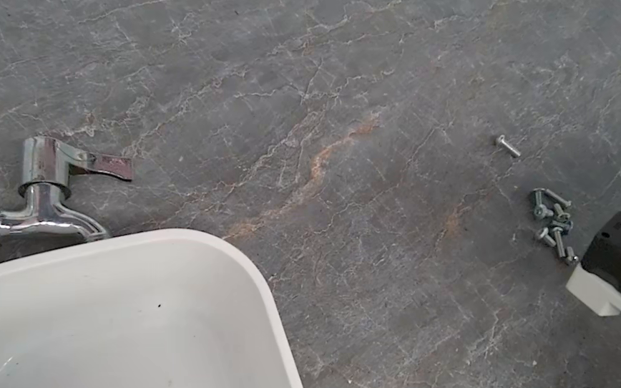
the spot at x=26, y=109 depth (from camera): 32.9 centimeters
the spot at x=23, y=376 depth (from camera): 24.1 centimeters
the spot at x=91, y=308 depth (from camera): 25.5 centimeters
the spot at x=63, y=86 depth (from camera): 34.7 centimeters
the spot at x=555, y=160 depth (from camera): 44.7 centimeters
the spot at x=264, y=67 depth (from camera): 40.8 centimeters
